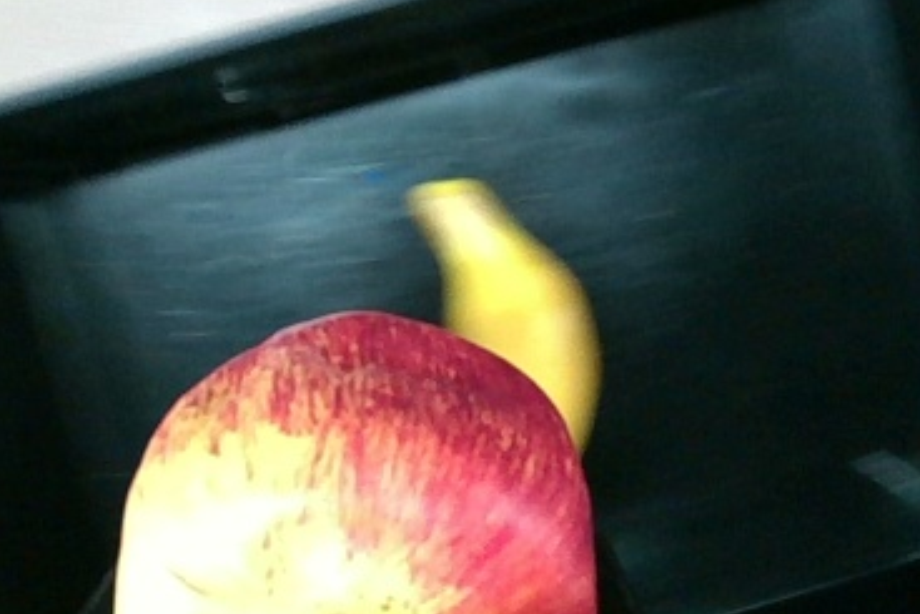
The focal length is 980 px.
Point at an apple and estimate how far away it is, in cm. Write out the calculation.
Location: (357, 560)
Endpoints: (121, 555), (595, 555)
Apparent span = 595 - 121 = 474 px
True span ≈ 5.9 cm
Distance = focal length · true span / apparent span = 980 · 5.9 / 474 = 12.2 cm
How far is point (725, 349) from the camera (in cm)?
34.1
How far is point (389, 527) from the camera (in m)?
0.113
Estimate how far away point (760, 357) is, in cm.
34.2
